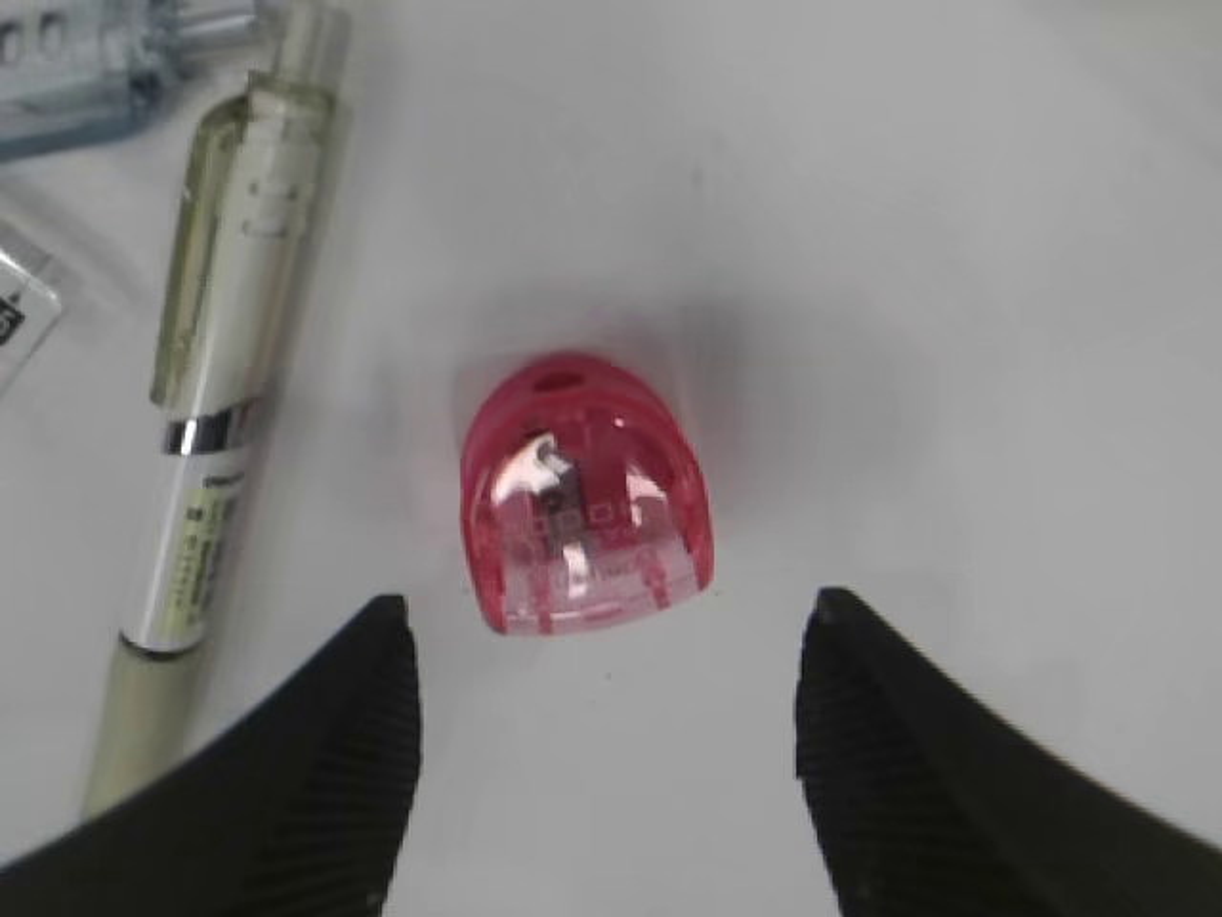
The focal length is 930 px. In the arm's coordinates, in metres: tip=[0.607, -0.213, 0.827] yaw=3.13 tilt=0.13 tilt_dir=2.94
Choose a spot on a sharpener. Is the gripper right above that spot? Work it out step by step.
Sharpener: pixel (589, 497)
Going straight down, the gripper lands at: (586, 538)
Gap right in the image ≈ 0.000 m
Gap up in the image ≈ 0.007 m
Image right, in the arm's axes = (cos(yaw), sin(yaw)) = (cos(3.13), sin(3.13)) = (-1.000, 0.012)
Image up, in the arm's axes = (-sin(yaw), cos(yaw)) = (-0.012, -1.000)
Move = gap right × image right + gap up × image up = 0.000 × (-1.000, 0.012) + 0.007 × (-0.012, -1.000) = (0.000, -0.007) m
New position = tip + move = (0.607, -0.213) + (0.000, -0.007) = (0.607, -0.220) m
Distance to move = √(0.000² + (-0.007)²) = 0.007 m
Lined up (within 0.02 m)? 0.007 < 0.02, so yes
